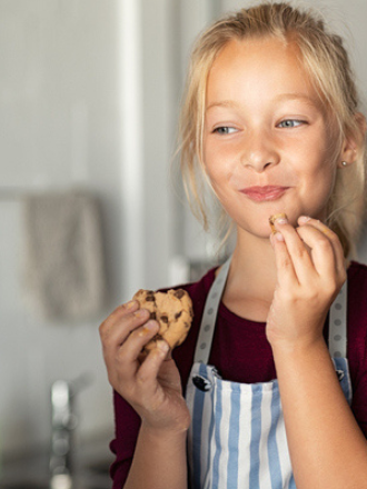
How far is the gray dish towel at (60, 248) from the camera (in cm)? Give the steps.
Edges: (60, 191), (68, 323)
True span: about 28.8 cm
Span in the image = sqrt((68 - 60)^2 + (323 - 191)^2) = 132 px
Focal length: about 890 px
Depth = focal length * true span / span in the image = 890 * 28.8 / 132 = 194.2 cm
